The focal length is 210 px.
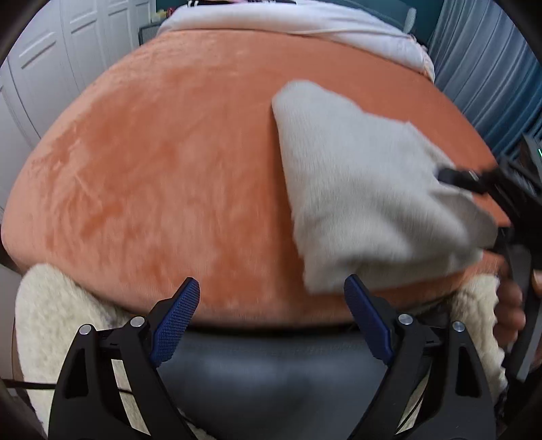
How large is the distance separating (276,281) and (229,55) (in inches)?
20.36

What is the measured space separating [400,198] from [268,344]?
15.6 cm

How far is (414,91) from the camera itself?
1.779ft

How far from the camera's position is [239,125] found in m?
0.24

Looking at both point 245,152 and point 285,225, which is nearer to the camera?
point 285,225

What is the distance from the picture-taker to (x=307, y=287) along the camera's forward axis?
5.78 inches

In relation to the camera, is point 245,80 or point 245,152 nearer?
point 245,152

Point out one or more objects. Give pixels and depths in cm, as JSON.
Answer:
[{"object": "orange blanket", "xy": [169, 169], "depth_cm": 19.6}]

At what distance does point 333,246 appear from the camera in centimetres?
12.9

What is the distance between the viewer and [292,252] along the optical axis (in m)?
0.17

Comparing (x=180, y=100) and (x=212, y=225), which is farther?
(x=180, y=100)

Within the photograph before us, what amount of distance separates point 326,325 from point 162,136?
270 millimetres

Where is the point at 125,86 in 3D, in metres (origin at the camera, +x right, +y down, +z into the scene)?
(-0.292, -0.269, 0.273)

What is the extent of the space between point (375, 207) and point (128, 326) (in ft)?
0.53

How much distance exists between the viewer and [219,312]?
0.14 metres

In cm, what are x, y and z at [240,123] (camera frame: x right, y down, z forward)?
(-4.0, -12.6, 24.4)

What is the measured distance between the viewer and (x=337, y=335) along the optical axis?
0.16 metres

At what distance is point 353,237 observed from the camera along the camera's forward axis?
5.05 inches
